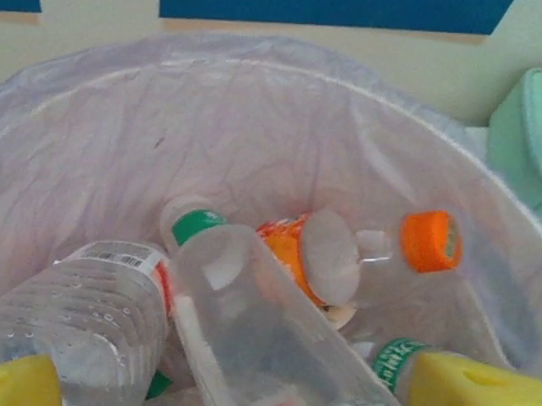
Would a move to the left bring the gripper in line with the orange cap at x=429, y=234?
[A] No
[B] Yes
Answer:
A
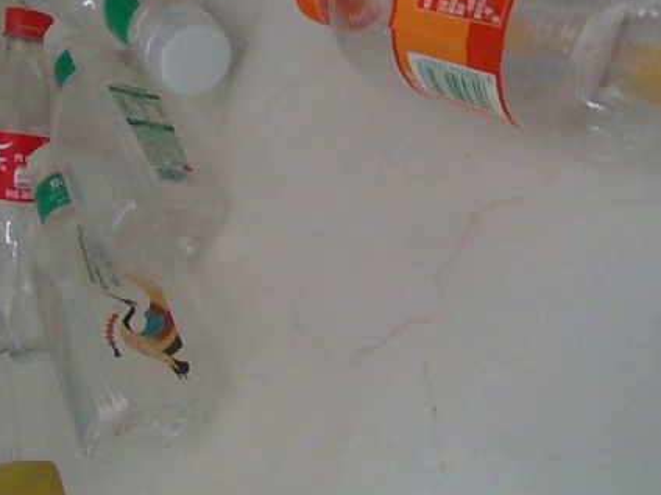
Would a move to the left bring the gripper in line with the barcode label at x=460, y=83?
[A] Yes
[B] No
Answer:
B
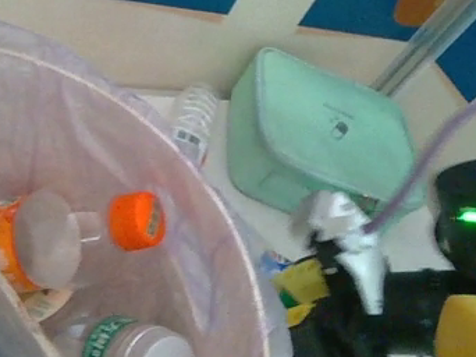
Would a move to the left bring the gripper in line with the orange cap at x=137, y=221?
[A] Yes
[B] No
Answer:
A
